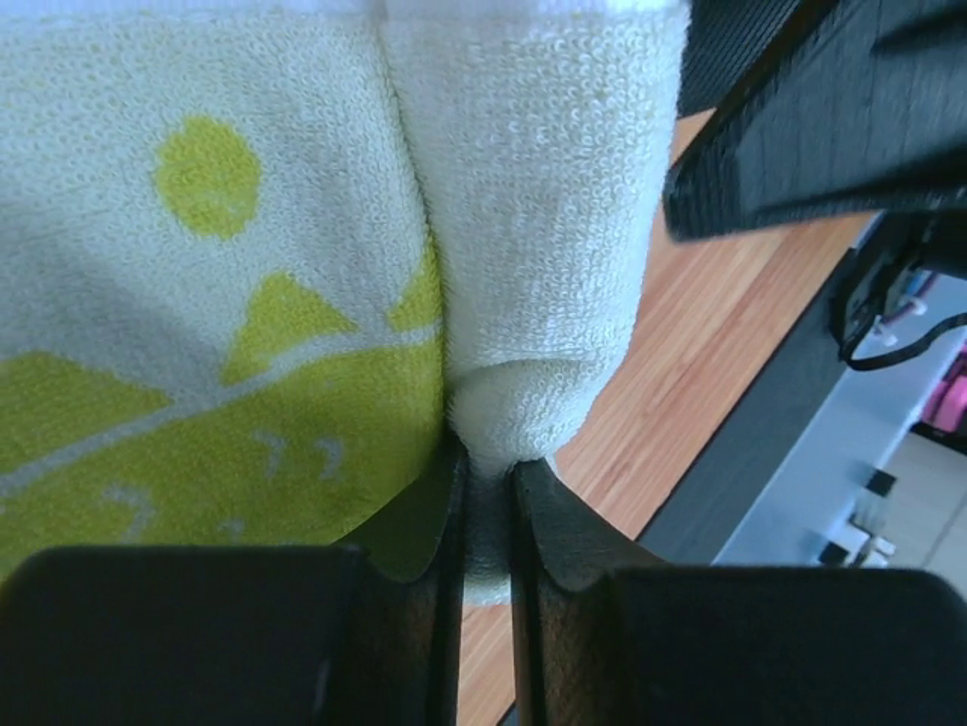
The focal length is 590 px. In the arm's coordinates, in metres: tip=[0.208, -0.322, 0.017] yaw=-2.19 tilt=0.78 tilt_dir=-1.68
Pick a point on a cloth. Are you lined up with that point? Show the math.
Cloth: at (227, 170)
Spot straight below the gripper: (476, 439)
Error right in the image ≈ -0.049 m
Error up in the image ≈ 0.073 m
Image right, in the arm's axes = (cos(yaw), sin(yaw)) = (cos(-2.19), sin(-2.19)) = (-0.580, -0.814)
Image up, in the arm's axes = (-sin(yaw), cos(yaw)) = (0.814, -0.580)
Move = error right · image right + error up · image up = -0.049 · (-0.580, -0.814) + 0.073 · (0.814, -0.580) = (0.088, -0.002) m
New position = tip + move = (0.208, -0.322) + (0.088, -0.002) = (0.296, -0.324) m
Length of the move = √(0.088² + (-0.002)²) = 0.088 m
Lined up (within 0.02 m)? 0.088 ≥ 0.02, so no
